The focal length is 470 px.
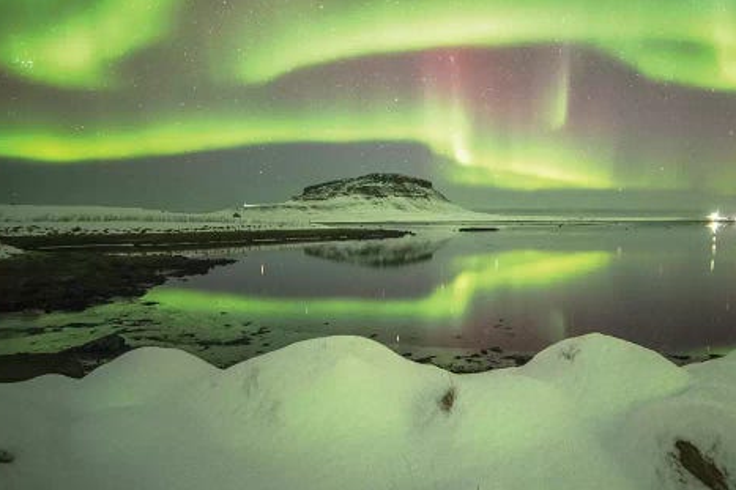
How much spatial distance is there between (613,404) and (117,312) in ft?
61.1

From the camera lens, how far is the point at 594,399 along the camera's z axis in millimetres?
4712

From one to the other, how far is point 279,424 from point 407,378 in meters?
1.33

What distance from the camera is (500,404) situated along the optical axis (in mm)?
4525

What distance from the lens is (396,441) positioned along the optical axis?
4320 millimetres

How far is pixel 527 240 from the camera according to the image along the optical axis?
73.9 m

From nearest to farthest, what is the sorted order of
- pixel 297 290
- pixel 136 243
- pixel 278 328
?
pixel 278 328 → pixel 297 290 → pixel 136 243

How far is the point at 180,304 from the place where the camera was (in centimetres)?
2095

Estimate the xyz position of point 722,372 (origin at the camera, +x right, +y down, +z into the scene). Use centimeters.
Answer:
(412, 150, 479)

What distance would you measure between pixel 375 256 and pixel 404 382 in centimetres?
4315

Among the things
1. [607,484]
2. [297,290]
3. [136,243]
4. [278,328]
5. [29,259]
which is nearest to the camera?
[607,484]

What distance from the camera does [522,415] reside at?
4381mm

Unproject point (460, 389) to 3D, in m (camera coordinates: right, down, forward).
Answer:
(1.01, 1.54, 4.82)

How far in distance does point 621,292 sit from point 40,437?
973 inches

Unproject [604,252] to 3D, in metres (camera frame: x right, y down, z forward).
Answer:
(26.14, 1.00, 47.53)

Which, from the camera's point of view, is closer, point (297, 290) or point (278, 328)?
point (278, 328)

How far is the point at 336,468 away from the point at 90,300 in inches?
805

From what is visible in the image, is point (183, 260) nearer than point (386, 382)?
No

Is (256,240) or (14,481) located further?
(256,240)

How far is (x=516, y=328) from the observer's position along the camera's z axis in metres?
16.3

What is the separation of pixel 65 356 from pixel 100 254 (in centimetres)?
3524

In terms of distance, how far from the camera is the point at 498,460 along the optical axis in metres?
3.97

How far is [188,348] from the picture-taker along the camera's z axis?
1390 centimetres
